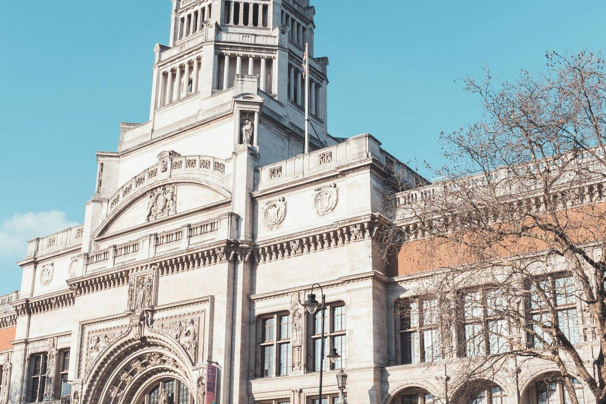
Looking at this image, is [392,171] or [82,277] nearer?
[392,171]

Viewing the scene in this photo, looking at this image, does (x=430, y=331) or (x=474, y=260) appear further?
(x=430, y=331)

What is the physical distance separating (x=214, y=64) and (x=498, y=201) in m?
32.1

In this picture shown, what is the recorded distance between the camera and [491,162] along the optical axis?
85.1 ft

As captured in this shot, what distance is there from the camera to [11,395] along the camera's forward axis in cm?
5340

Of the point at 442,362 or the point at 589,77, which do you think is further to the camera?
the point at 442,362

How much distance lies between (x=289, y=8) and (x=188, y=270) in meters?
24.6

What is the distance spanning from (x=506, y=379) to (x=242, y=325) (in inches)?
543

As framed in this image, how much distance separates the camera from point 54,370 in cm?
5096

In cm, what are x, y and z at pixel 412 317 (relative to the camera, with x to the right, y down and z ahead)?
(511, 539, 3691)

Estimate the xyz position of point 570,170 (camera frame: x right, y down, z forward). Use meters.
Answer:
(8.40, -0.98, 25.24)

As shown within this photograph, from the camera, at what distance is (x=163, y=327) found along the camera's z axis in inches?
1713

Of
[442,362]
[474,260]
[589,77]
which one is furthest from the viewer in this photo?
[442,362]

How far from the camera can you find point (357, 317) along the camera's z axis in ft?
121

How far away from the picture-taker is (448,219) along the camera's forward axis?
26.5 m

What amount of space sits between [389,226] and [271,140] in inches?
530

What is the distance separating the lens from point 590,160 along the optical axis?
1048 inches

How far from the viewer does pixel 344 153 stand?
4053cm

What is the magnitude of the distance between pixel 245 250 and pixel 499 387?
14.8 metres

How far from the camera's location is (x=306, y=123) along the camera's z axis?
48.9m

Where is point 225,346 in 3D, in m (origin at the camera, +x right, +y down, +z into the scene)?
(-3.99, 7.49, 40.30)

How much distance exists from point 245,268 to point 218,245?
1.90 m

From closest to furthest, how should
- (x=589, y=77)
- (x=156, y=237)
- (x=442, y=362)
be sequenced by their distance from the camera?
(x=589, y=77) < (x=442, y=362) < (x=156, y=237)
